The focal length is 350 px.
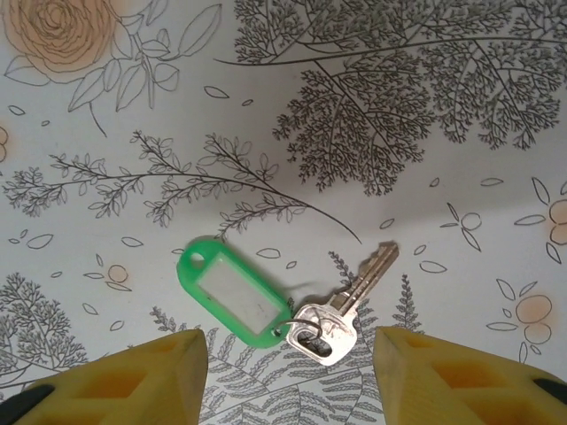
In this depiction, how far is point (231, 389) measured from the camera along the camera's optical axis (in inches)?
5.44

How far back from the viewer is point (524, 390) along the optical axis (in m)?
0.059

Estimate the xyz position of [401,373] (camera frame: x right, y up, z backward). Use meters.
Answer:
(0.025, -0.034, -0.073)

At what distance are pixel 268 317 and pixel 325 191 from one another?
5.2cm

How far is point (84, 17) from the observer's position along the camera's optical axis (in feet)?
0.381

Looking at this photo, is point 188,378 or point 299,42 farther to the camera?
point 299,42

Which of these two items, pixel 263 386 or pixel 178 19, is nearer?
pixel 178 19

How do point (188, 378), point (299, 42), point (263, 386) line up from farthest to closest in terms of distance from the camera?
point (263, 386), point (299, 42), point (188, 378)

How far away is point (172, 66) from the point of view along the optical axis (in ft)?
0.386

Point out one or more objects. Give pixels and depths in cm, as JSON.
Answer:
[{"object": "steel key", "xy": [347, 305], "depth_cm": 12.9}, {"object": "green tag", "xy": [235, 297], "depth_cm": 13.1}]

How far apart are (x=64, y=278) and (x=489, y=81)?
0.558 feet

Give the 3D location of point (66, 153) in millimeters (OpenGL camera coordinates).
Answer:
(-80, 21, -125)

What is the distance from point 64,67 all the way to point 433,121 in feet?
0.424

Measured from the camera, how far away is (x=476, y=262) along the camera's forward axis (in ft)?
0.410

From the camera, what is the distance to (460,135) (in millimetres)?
118

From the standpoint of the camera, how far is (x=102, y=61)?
118 mm

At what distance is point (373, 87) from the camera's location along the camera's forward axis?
0.116 m

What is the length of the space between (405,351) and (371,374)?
2.74 inches
